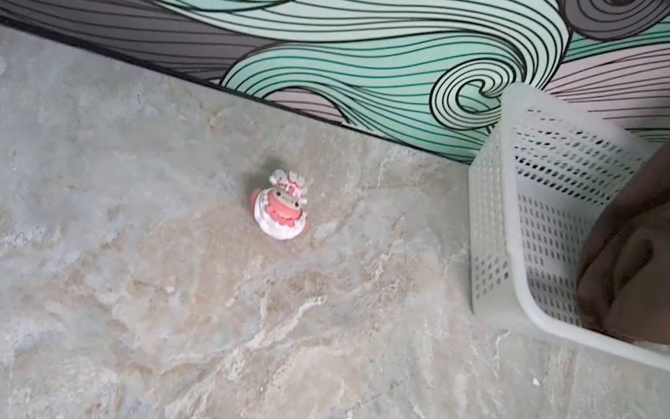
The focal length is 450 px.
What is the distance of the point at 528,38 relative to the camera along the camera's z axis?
0.49 m

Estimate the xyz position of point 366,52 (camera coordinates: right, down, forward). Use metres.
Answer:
(0.029, -0.150, 0.495)

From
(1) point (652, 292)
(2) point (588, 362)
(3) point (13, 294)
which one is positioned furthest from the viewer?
(2) point (588, 362)

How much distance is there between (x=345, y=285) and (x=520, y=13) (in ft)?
0.96

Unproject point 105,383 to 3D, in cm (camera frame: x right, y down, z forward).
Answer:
(-17.8, 12.6, 32.3)

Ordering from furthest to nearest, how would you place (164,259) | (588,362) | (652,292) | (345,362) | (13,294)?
(588,362)
(652,292)
(345,362)
(164,259)
(13,294)

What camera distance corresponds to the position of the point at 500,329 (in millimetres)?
523

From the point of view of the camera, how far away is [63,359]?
317mm

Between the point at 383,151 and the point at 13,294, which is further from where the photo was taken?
the point at 383,151

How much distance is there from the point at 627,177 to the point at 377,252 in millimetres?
363

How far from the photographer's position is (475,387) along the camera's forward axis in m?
0.47

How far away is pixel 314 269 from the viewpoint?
0.45 meters

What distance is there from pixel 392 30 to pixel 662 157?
312mm

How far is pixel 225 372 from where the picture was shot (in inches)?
14.44

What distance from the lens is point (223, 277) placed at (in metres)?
0.40

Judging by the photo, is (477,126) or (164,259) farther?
(477,126)

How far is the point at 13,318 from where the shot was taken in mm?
313

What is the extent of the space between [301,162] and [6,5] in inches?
12.43

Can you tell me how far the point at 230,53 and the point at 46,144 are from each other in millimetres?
201

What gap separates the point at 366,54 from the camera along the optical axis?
1.630 feet

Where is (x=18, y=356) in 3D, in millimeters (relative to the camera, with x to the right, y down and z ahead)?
(-235, 101, 304)

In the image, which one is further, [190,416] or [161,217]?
[161,217]

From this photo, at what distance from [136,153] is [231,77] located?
14.4 cm
